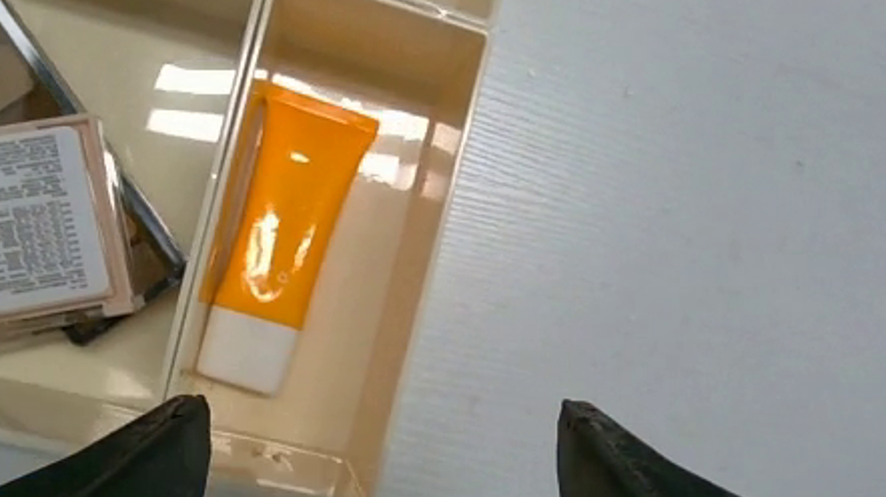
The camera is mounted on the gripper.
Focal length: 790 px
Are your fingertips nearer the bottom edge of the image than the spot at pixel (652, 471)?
no
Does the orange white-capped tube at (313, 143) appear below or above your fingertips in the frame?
above
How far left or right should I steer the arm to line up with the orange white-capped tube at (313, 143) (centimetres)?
left: 3.3 cm
